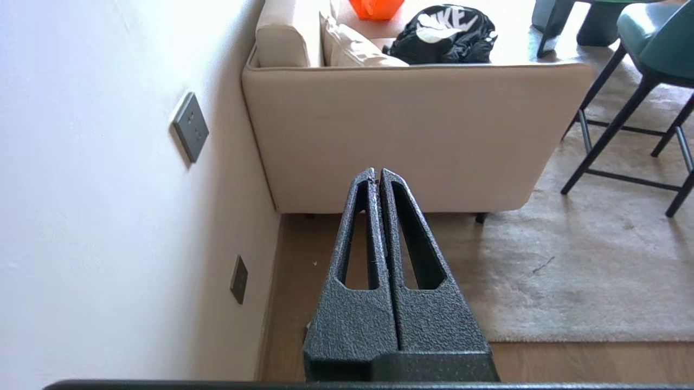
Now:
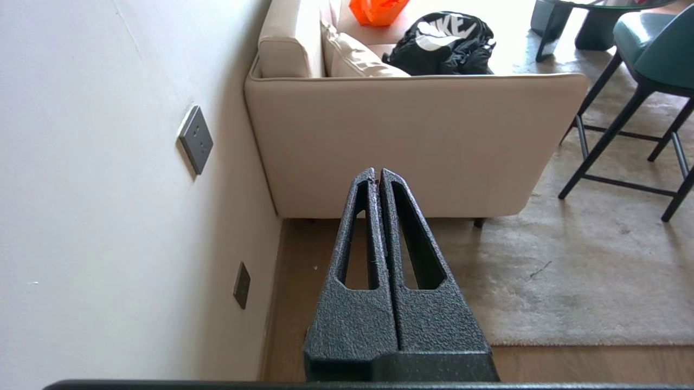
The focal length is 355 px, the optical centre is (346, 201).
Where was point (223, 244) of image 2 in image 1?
[219, 236]
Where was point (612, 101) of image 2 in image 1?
[615, 97]
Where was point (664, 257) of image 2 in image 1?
[669, 253]
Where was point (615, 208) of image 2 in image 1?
[618, 204]
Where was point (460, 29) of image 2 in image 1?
[461, 22]
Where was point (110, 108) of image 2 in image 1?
[97, 85]
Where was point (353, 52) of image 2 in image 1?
[353, 43]
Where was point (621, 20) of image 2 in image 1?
[625, 12]
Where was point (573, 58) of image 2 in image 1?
[575, 54]
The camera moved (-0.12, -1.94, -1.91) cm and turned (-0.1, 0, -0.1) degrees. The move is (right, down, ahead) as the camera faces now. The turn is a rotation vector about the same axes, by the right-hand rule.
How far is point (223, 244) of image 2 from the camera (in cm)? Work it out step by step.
In image 1: (219, 236)
Lens distortion: small
Corrected for the turn = (219, 236) rotated by (0.1, 0, 0.1) degrees = (219, 235)
Shift in y = 235 − 244 = -9 px, too small to triangulate
Estimated depth ≈ 71.8 cm
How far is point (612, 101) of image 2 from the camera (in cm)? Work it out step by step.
In image 1: (615, 97)
Lens distortion: small
Corrected for the turn = (615, 97) rotated by (0.1, 0, 0.1) degrees = (615, 97)
Shift in y = 97 − 101 = -4 px, too small to triangulate
Estimated depth ≈ 186.4 cm
